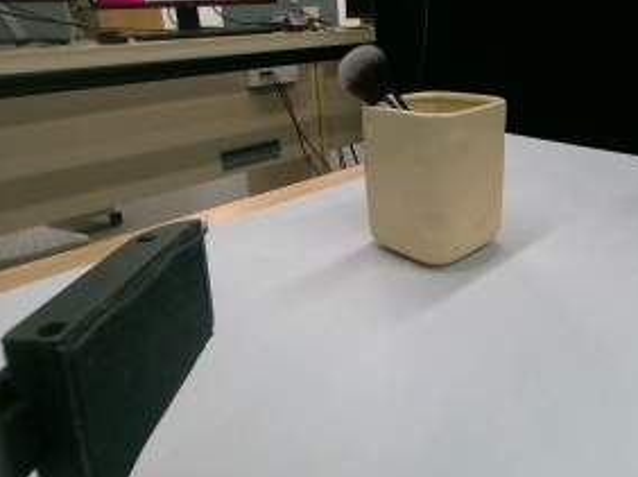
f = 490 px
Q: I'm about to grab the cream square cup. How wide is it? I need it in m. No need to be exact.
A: About 0.10 m.
